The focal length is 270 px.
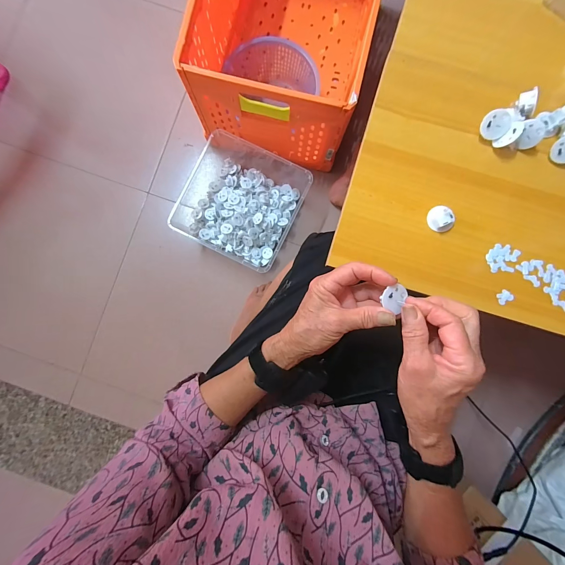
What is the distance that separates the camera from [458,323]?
252 millimetres

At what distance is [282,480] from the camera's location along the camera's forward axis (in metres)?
0.301

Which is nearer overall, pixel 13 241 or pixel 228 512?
pixel 228 512

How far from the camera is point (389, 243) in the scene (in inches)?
13.92

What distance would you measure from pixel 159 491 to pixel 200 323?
681mm

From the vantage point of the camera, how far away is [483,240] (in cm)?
35.0

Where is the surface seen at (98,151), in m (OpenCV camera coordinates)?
(-0.579, -0.413, 0.854)

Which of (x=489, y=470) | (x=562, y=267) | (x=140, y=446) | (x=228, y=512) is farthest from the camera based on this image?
(x=489, y=470)

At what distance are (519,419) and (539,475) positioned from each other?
7.28 inches

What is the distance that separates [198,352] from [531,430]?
3.522 feet

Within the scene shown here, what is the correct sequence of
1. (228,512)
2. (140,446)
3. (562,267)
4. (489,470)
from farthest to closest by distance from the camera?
(489,470) > (562,267) > (140,446) > (228,512)

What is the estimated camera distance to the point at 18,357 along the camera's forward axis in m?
0.824

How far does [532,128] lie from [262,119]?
1.800 ft

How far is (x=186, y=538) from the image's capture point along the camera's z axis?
0.656ft

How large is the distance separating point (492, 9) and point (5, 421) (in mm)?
1514

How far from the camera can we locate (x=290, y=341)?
0.990 feet

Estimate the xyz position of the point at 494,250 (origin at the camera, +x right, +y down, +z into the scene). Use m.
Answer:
(0.273, -0.041, 0.349)

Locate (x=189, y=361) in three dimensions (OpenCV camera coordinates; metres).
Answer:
(-0.312, 0.265, 0.909)

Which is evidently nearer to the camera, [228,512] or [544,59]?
[228,512]

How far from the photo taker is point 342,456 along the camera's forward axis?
0.361 m

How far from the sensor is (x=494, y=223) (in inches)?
13.70

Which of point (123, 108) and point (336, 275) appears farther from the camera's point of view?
point (123, 108)

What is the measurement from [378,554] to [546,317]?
33.9cm
